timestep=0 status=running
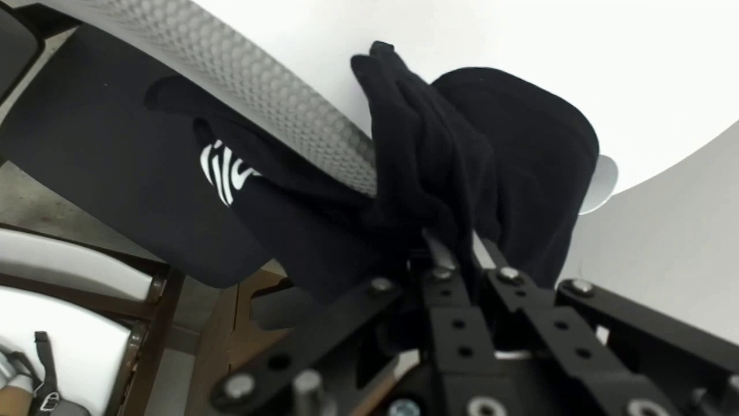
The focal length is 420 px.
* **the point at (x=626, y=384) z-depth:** 3.1 inches
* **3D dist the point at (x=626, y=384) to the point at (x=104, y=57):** 32.0 inches
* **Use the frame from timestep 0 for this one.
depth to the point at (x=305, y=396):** 3.4 inches
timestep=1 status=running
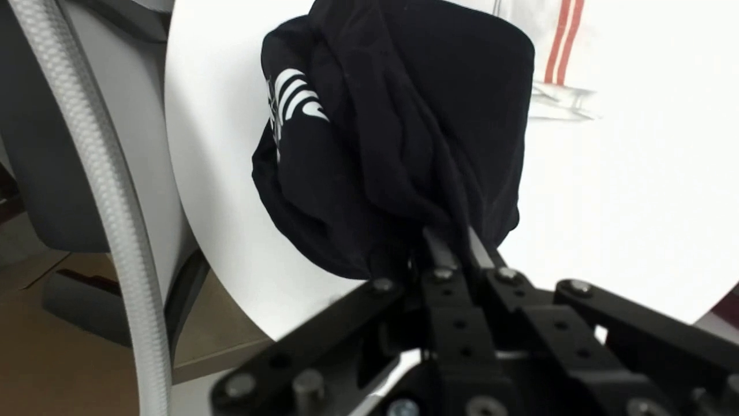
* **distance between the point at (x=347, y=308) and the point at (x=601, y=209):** 23.4 inches
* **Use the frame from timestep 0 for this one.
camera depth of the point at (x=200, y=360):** 51.0 inches
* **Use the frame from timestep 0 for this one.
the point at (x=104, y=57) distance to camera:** 26.7 inches
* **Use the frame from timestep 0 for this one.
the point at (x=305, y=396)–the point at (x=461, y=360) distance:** 1.3 inches
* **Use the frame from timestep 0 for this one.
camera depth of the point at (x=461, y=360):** 3.4 inches
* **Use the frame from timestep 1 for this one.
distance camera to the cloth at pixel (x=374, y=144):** 5.8 inches
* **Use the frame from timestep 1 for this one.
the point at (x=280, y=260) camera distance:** 23.8 inches
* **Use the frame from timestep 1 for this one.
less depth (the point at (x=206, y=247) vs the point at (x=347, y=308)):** the point at (x=347, y=308)
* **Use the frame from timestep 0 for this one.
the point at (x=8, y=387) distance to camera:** 30.7 inches
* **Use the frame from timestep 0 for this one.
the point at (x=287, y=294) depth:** 29.0 inches
